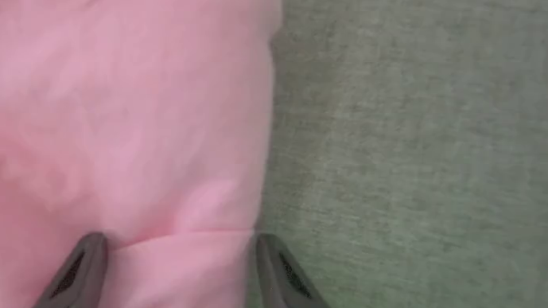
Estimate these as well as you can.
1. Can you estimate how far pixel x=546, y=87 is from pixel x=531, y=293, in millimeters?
51 mm
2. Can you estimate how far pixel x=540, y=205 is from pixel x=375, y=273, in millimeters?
41 mm
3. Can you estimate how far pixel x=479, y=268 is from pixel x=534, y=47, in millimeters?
57 mm
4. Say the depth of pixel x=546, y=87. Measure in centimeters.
11.4 cm
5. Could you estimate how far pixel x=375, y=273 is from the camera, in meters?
0.105 m
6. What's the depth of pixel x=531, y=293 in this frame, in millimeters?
104 mm
